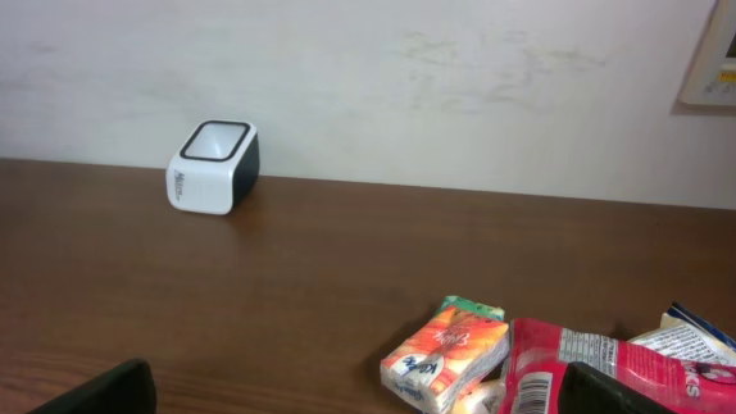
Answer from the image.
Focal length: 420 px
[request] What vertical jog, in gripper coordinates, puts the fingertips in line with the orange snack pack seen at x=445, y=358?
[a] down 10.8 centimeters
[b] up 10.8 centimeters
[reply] [a] down 10.8 centimeters
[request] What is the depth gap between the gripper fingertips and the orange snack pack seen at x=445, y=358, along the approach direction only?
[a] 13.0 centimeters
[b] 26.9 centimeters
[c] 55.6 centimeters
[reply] [a] 13.0 centimeters
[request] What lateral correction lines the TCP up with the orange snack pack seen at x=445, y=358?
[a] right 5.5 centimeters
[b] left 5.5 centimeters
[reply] [a] right 5.5 centimeters
